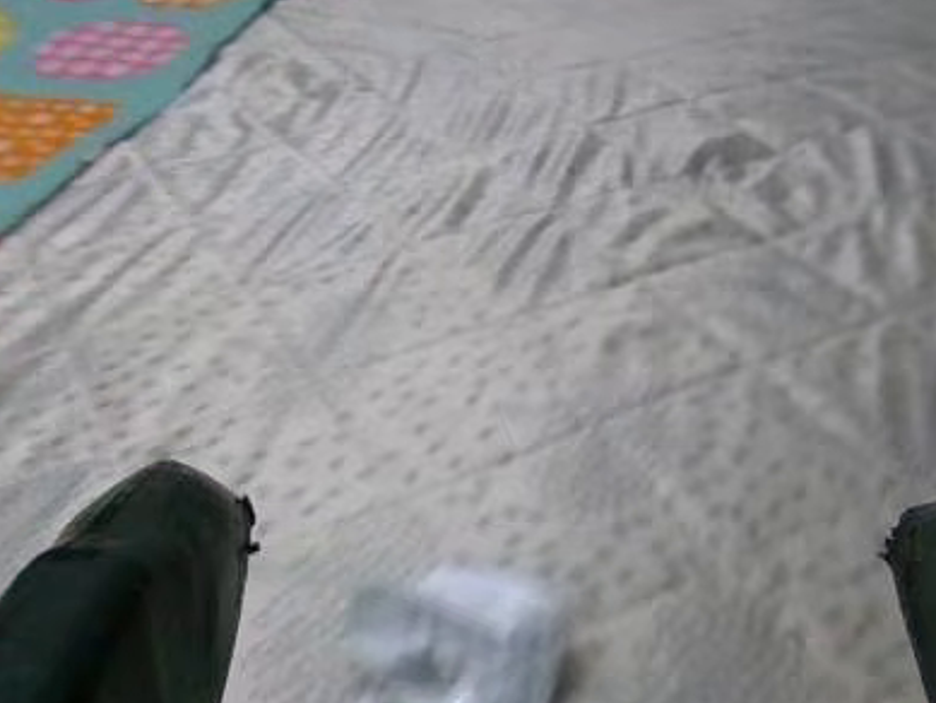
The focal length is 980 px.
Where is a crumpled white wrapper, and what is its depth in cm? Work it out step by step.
Pixel: (458, 680)
Edges: (348, 651), (551, 701)
Apparent span = √((551 − 348)² + (701 − 651)²) = 209 px
Real span ≈ 7.5 cm
Depth = focal length × real span ÷ apparent span = 980 × 7.5 ÷ 209 = 35.2 cm
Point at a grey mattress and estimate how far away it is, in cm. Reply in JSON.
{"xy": [742, 367], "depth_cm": 48.1}
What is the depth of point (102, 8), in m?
0.873
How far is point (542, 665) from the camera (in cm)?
33.3
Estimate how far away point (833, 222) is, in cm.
58.6
